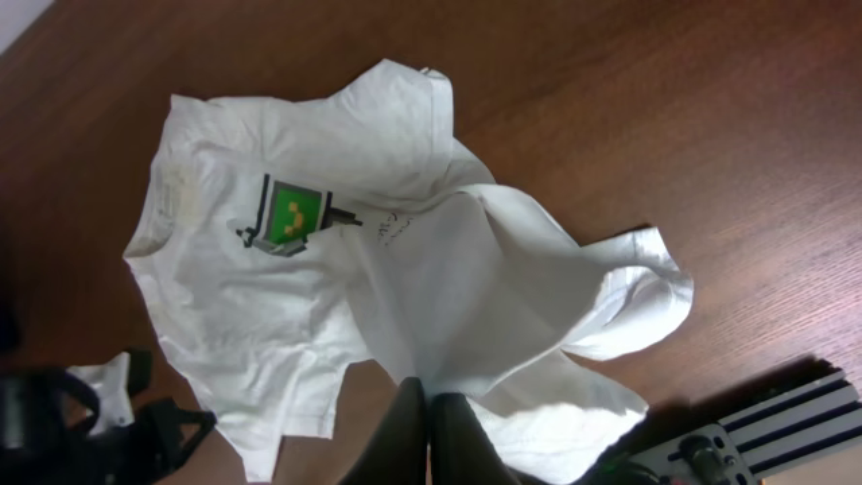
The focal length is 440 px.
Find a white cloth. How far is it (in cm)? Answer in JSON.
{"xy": [337, 307], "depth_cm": 45.5}
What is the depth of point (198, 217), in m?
0.48
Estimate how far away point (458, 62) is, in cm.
42.1
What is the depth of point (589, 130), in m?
0.40
